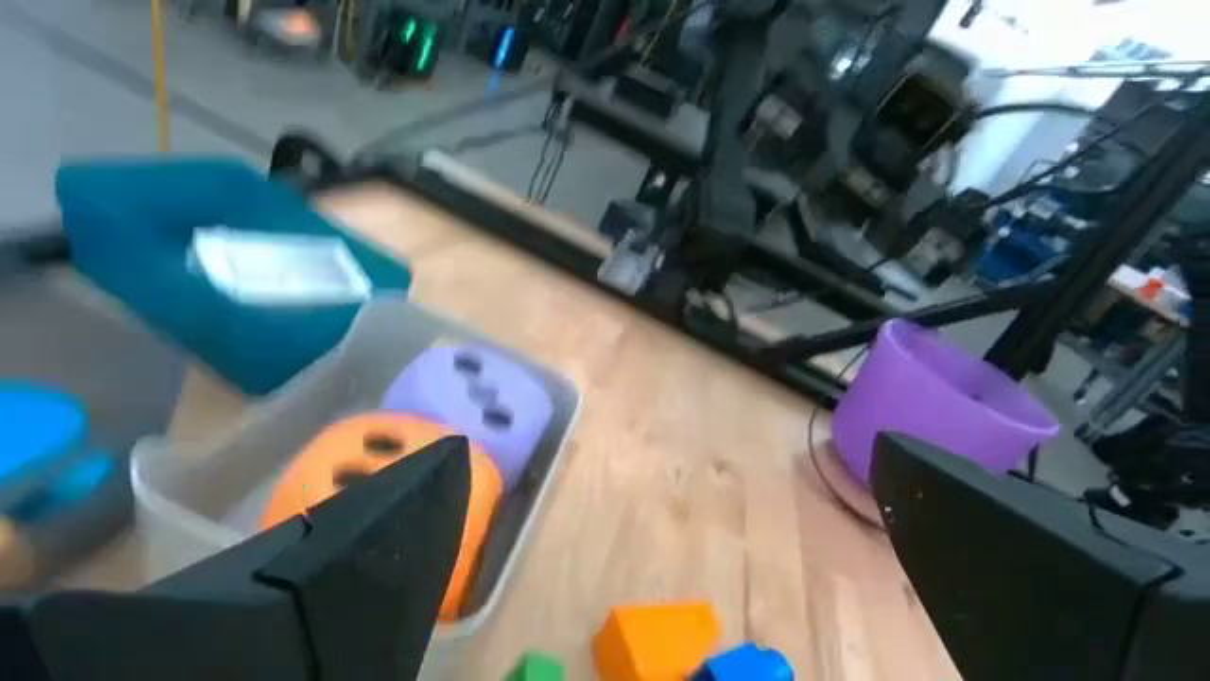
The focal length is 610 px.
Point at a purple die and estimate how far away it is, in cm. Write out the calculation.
Position in the image: (464, 386)
Edges: (412, 361), (538, 442)
Span in pixels = sqrt((538 - 412)^2 + (442 - 361)^2) = 150 px
Real span ≈ 7.9 cm
Depth = focal length * real span / span in pixels = 610 * 7.9 / 150 = 32.1 cm
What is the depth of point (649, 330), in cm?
68.5
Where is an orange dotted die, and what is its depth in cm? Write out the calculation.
Position in the image: (656, 640)
Edges: (594, 641), (717, 641)
Span in pixels = 717 - 594 = 123 px
Real span ≈ 6.4 cm
Depth = focal length * real span / span in pixels = 610 * 6.4 / 123 = 31.7 cm
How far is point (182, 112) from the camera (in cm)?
261.8
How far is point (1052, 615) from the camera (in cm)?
6.8
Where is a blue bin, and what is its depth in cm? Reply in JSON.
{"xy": [137, 201], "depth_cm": 40.7}
